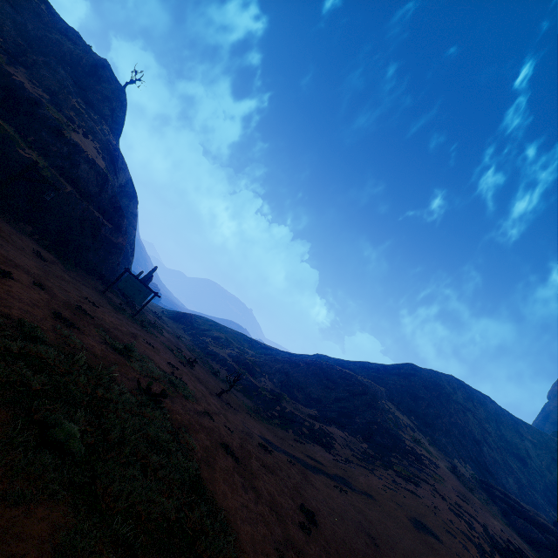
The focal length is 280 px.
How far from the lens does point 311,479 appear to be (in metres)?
12.0

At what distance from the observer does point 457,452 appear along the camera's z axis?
3228cm

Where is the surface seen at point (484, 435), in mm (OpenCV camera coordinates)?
(29369, 22385, 39906)

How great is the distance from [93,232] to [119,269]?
718 cm

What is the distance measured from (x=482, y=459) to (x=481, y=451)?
203 centimetres

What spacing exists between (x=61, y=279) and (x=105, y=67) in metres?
41.1

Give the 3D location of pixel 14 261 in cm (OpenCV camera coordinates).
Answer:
(-862, -55, 909)

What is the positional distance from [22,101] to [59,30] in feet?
87.1

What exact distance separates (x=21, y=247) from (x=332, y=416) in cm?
2727

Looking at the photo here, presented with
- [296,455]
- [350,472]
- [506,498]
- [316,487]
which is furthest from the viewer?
[506,498]

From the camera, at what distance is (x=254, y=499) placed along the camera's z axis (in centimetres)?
665

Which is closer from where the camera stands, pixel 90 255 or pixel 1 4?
pixel 90 255

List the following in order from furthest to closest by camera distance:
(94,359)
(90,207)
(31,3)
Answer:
(31,3) → (90,207) → (94,359)

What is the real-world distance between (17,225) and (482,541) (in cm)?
2993

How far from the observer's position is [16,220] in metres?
14.4

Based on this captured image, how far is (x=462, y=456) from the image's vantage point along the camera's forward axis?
32094 millimetres

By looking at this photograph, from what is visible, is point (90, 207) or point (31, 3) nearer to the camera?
point (90, 207)

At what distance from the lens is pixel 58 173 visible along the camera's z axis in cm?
1889

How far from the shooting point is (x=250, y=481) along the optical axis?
7.37 meters

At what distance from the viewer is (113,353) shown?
8.46 metres

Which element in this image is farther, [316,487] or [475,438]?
[475,438]

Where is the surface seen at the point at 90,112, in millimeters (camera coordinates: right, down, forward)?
(-21481, -19000, 31750)

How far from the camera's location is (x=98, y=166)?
22578 mm
